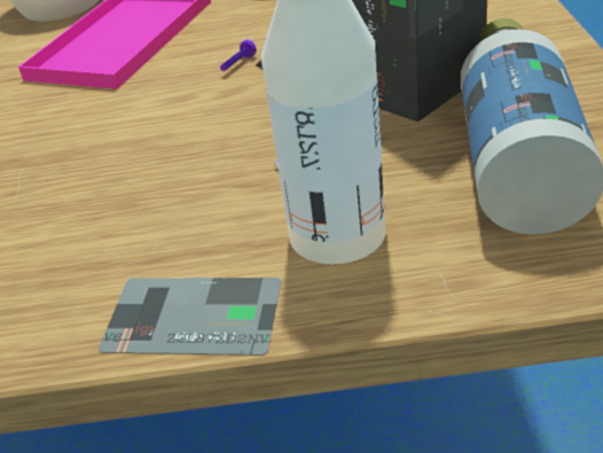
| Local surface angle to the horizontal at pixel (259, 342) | 0° |
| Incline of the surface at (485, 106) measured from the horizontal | 48° |
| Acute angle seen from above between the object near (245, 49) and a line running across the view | 59° |
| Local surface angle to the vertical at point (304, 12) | 24° |
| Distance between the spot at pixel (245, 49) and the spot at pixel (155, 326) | 29.4 cm |
